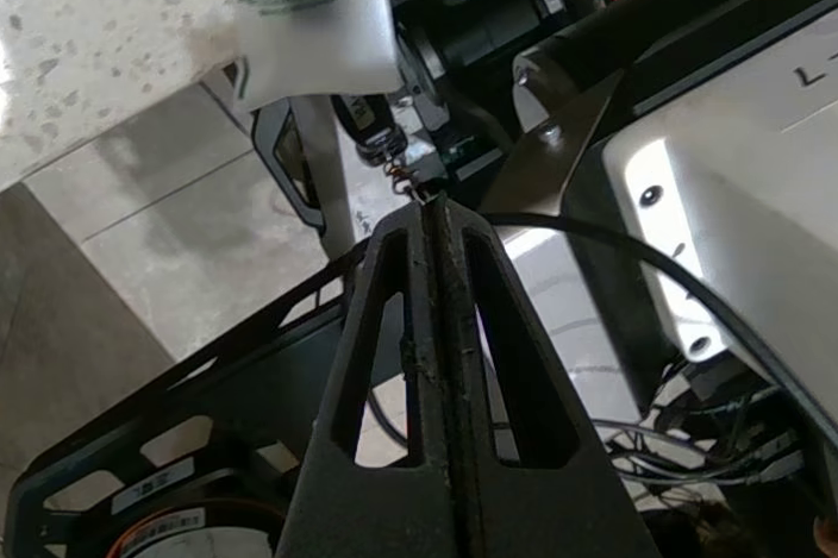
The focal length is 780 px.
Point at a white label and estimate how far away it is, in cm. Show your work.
Pixel: (179, 470)
Endpoints: (110, 505), (193, 464)
Span in the image = √((193 - 110)² + (505 - 464)²) = 93 px
Actual span ≈ 4.1 cm
Depth = focal length · actual span / span in the image = 780 · 4.1 / 93 = 34.4 cm
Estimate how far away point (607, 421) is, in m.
0.37
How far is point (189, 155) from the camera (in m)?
1.06
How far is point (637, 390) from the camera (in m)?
0.37
